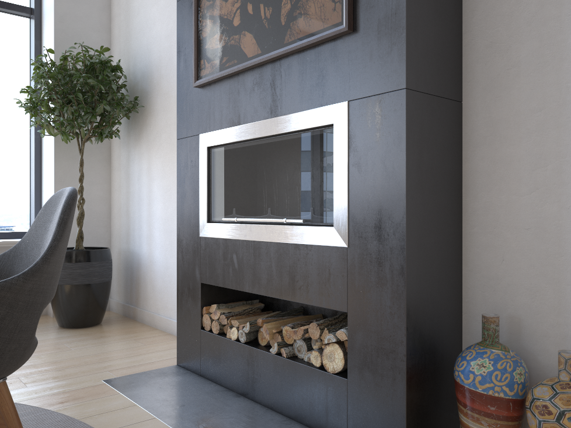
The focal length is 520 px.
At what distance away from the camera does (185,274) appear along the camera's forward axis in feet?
8.83

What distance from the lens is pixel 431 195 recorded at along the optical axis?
1.70 meters

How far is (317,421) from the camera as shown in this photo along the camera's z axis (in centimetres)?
193

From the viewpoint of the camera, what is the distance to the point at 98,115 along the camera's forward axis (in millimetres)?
3827

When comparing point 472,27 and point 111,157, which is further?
point 111,157

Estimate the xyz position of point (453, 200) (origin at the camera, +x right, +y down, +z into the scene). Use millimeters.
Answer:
(581, -46, 1784)

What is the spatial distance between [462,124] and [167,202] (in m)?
2.25

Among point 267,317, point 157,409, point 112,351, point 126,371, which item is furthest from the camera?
point 112,351

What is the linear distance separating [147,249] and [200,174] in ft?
4.68

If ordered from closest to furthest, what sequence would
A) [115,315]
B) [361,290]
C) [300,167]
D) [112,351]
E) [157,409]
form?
1. [361,290]
2. [300,167]
3. [157,409]
4. [112,351]
5. [115,315]

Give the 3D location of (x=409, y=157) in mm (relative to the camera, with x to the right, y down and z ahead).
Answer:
(390, -178, 1625)

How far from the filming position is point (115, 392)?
2356 mm

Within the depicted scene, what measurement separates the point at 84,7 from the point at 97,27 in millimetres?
167

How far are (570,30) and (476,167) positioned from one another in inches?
19.6

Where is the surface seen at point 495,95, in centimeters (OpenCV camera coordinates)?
(70, -40, 172)

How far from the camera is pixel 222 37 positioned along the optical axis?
239cm

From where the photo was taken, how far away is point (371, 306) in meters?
1.72

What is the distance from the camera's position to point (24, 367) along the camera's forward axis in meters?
2.73

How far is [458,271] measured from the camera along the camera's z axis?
1804 mm

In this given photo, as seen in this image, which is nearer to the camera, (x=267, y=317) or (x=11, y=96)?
(x=267, y=317)

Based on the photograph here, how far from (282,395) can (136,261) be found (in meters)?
2.19

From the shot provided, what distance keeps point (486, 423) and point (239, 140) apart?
1460 millimetres

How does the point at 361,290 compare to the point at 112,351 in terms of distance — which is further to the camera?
the point at 112,351
